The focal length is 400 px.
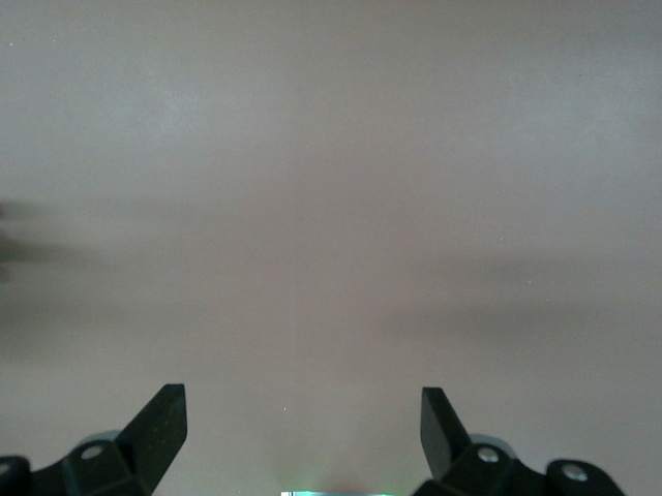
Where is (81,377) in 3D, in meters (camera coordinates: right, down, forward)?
(-0.405, 0.206, 0.636)

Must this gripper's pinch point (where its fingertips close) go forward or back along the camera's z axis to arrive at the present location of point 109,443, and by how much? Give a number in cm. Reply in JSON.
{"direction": "back", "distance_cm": 5.4}

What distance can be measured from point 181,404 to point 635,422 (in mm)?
753

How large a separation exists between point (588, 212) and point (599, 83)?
0.174 m

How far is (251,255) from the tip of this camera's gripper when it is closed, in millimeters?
444

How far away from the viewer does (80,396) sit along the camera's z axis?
643 mm

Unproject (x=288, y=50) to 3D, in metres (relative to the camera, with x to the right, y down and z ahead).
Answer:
(-0.061, -0.267, 0.533)

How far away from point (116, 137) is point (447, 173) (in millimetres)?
469

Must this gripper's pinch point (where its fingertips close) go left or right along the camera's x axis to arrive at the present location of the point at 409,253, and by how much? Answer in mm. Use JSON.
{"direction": "right", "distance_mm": 121}

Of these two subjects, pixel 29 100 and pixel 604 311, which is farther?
pixel 604 311

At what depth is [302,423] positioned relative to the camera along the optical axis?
2.117 ft

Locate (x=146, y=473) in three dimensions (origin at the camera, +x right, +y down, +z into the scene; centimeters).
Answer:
(-5.7, 6.8, 12.0)

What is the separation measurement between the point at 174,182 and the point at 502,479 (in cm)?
56.7

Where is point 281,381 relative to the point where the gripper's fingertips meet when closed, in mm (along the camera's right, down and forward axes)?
(-71, 149, 467)

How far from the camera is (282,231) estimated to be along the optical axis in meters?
0.583

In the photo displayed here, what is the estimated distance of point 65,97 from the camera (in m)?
0.551

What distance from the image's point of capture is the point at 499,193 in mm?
566

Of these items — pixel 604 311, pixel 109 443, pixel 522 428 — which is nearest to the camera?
pixel 109 443

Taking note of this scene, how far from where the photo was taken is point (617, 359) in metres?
0.611

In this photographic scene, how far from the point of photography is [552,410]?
0.630 meters

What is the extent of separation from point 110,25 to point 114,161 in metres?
0.180

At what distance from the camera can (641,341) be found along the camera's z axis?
0.604m

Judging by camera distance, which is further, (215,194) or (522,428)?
(522,428)

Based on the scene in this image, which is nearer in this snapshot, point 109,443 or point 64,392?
point 109,443

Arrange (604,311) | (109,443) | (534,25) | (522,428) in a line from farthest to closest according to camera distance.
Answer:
(522,428) > (604,311) > (534,25) > (109,443)

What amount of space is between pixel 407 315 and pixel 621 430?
398mm

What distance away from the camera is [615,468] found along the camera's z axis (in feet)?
2.124
